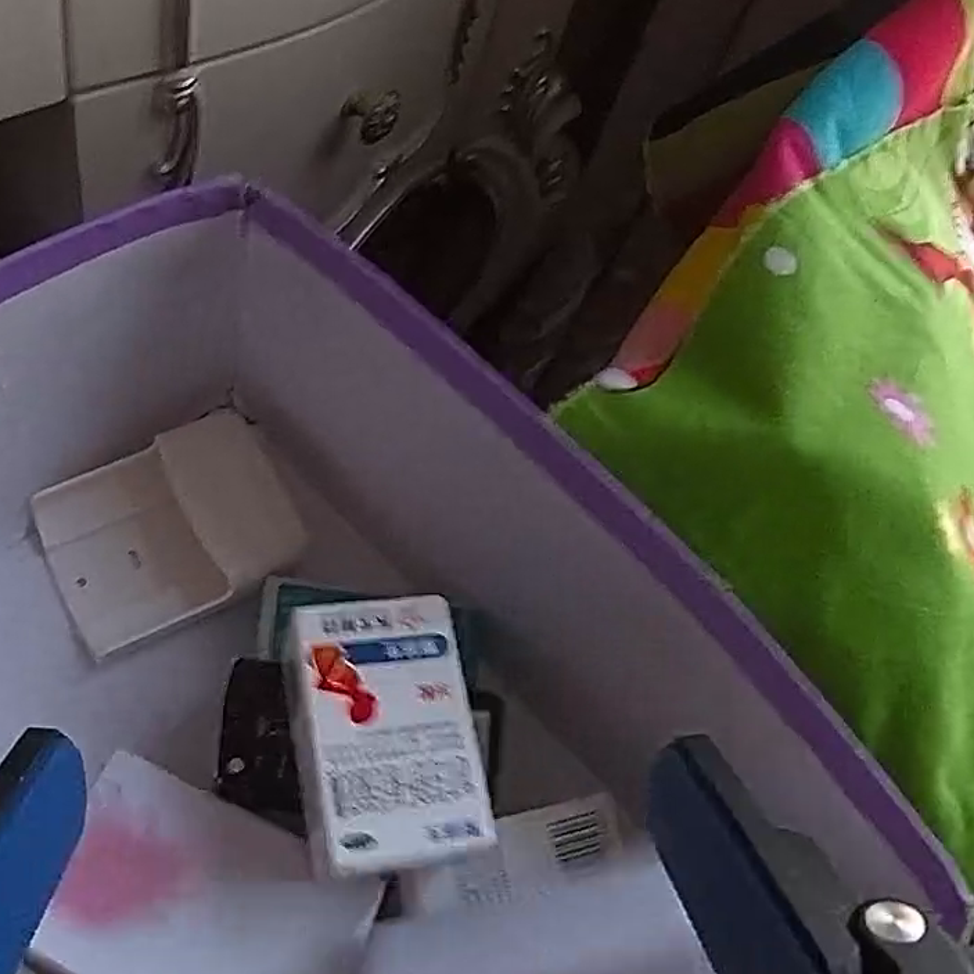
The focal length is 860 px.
Query: The white medicine carton @ <381, 698> width?
Result: 4.4 cm
Query: Estimate the distance between the camera and the white medicine carton @ <381, 698>.
Result: 20.7 cm
Query: Need the white medicine carton @ <381, 698>'s length.
Result: 6.7 cm
